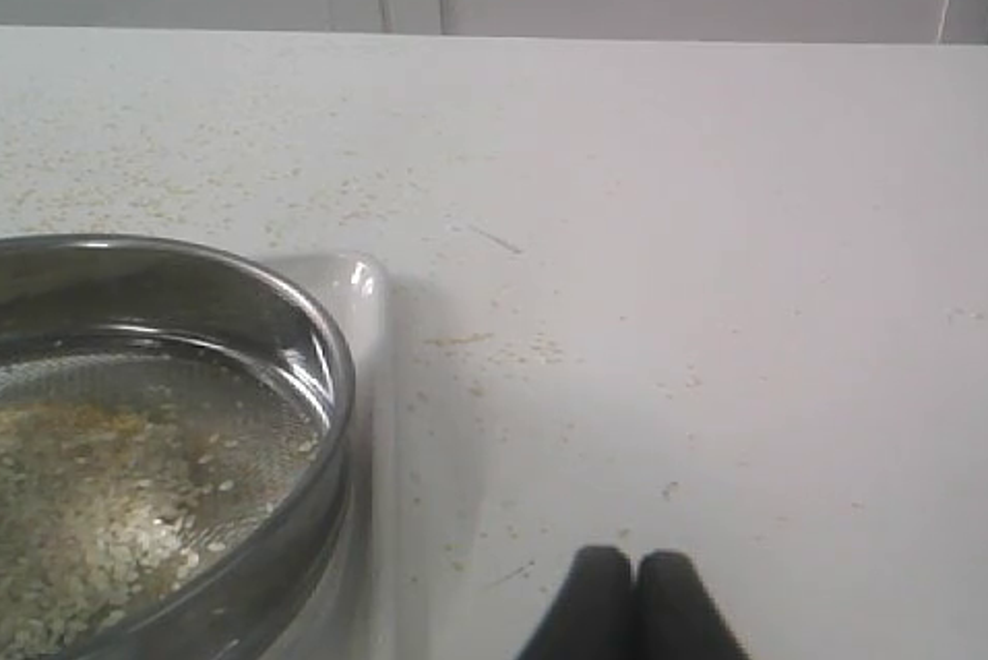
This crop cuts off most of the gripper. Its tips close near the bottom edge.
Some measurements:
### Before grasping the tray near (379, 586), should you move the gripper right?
No.

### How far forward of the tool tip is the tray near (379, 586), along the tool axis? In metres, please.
0.18 metres.

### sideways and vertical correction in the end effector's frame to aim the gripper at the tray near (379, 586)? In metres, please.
Left by 0.08 metres; down by 0.11 metres.

